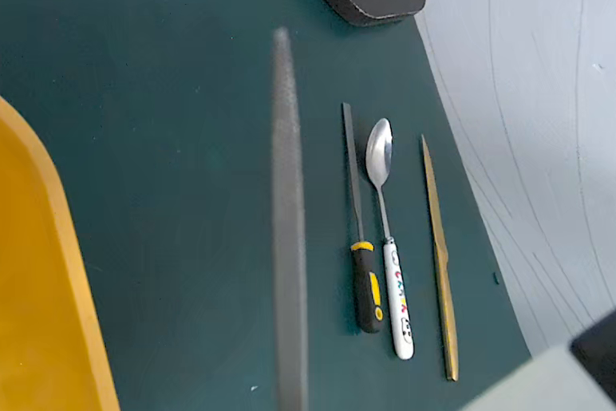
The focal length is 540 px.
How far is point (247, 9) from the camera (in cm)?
38.9
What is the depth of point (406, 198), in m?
0.482
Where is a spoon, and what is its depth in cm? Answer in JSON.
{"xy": [380, 146], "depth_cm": 44.1}
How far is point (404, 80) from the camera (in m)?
0.551
